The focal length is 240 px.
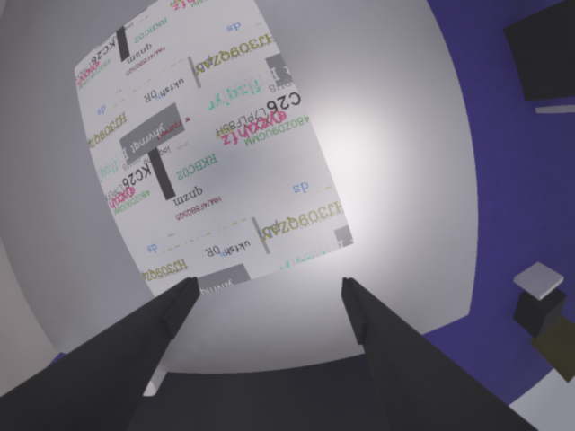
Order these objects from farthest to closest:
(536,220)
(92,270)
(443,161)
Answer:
(536,220)
(92,270)
(443,161)

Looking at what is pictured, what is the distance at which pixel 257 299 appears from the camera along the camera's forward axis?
8.29 inches

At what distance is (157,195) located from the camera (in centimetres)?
18.9

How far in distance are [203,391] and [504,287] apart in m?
1.884

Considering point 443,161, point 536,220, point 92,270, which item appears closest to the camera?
point 443,161

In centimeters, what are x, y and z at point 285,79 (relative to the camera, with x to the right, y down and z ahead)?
(-0.2, -10.7, 16.4)

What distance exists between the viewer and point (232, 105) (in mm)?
170

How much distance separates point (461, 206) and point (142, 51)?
0.339m

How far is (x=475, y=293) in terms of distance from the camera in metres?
1.125

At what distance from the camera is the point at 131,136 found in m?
0.176

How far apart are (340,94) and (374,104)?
1.14 inches

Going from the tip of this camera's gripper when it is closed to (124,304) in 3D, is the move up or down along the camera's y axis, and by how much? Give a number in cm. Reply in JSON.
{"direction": "down", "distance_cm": 7.4}

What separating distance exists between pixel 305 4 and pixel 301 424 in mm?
609

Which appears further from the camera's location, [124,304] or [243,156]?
[124,304]

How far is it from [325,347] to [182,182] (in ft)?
0.716

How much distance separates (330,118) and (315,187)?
5.5cm

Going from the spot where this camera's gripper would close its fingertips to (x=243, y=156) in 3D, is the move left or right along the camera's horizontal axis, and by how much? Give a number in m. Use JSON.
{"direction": "left", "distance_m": 0.026}

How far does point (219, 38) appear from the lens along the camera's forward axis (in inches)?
6.08

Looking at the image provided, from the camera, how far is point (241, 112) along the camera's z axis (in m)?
0.171

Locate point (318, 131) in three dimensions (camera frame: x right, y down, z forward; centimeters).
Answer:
(2.4, -6.5, 17.4)

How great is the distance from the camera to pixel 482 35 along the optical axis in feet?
2.428

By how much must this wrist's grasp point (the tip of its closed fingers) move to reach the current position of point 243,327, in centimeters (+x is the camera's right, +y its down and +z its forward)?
(-3.7, 8.1, 11.5)

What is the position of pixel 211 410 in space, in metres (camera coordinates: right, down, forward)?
(-0.170, 0.437, 0.381)

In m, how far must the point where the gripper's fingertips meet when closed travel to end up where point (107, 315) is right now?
0.281

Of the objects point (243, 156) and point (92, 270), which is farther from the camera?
point (92, 270)

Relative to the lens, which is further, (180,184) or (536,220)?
(536,220)

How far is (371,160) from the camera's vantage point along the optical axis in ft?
0.583
